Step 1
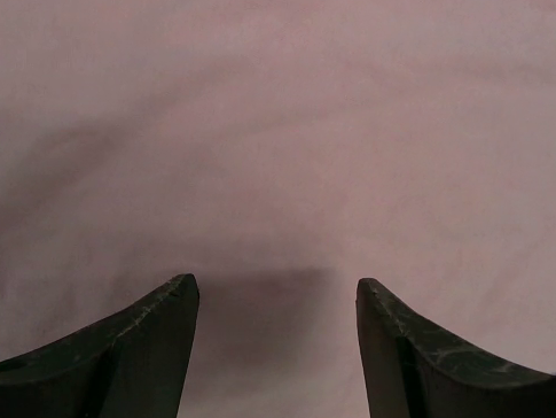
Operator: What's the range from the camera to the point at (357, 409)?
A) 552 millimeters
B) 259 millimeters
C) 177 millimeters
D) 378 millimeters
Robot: C)
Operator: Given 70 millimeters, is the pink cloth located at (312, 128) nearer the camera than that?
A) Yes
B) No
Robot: B)
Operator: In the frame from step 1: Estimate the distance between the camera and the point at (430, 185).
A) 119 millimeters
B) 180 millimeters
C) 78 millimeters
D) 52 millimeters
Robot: B)
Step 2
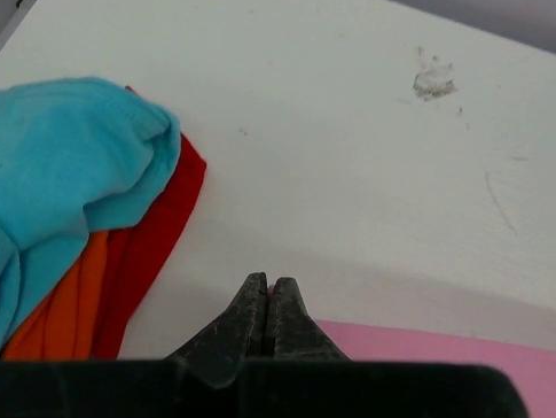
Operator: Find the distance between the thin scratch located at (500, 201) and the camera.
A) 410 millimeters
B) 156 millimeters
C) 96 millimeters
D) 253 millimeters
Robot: D)
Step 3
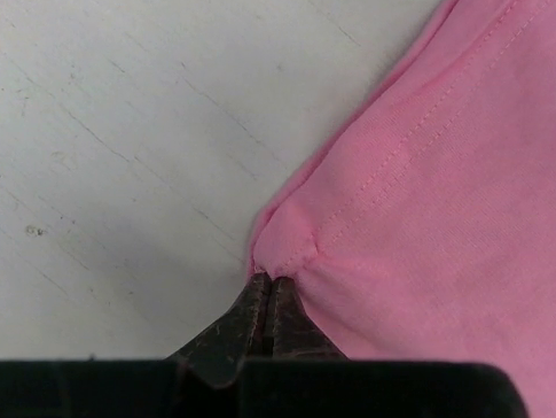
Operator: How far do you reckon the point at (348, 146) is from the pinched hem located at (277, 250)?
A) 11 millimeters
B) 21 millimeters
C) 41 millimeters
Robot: C)
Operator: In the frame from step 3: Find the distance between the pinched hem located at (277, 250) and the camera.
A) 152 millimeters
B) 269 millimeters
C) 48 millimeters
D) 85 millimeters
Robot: A)
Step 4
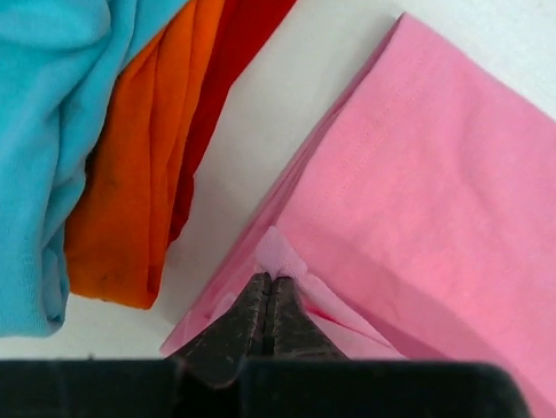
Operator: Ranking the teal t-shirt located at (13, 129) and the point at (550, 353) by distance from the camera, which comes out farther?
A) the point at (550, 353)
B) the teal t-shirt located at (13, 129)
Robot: A)
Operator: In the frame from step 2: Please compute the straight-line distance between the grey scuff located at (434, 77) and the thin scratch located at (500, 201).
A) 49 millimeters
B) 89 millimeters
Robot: B)
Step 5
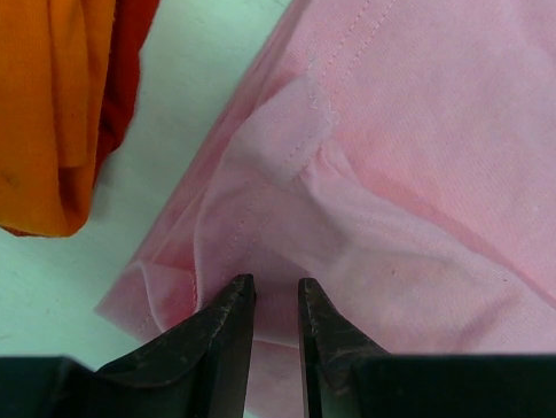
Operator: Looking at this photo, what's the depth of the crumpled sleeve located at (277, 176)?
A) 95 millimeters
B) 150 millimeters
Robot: B)
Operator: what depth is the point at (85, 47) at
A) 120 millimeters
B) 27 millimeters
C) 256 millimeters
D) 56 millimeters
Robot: A)
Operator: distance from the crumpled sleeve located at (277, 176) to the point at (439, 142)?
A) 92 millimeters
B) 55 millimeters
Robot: B)
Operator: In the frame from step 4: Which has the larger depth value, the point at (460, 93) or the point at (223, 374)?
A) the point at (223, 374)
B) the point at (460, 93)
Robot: B)
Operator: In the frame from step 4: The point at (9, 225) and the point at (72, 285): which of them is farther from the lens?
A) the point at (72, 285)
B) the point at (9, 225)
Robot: A)
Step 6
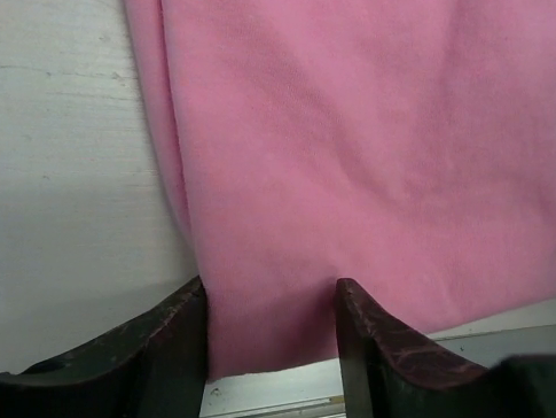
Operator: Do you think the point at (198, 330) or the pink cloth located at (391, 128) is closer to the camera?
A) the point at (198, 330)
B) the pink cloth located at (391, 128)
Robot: A)
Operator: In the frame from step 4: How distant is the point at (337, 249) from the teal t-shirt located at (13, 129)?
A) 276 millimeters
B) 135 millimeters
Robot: B)
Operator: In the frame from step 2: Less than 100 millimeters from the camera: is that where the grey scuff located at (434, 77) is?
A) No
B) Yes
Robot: A)
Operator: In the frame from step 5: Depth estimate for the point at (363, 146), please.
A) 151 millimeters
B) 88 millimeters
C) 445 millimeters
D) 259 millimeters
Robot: A)
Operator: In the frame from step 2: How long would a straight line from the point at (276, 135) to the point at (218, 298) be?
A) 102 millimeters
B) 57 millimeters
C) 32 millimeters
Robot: A)
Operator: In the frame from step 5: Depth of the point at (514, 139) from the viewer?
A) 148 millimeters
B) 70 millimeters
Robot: A)
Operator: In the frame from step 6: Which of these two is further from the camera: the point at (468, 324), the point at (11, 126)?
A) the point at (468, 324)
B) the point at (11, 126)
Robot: A)
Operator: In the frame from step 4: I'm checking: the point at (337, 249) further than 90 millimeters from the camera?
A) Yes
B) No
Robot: A)
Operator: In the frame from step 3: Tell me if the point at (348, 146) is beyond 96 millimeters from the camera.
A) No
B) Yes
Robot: B)
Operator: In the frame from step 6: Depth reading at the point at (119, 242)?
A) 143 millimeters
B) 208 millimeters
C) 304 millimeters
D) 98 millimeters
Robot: A)
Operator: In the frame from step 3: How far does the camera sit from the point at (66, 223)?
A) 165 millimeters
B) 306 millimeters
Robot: A)
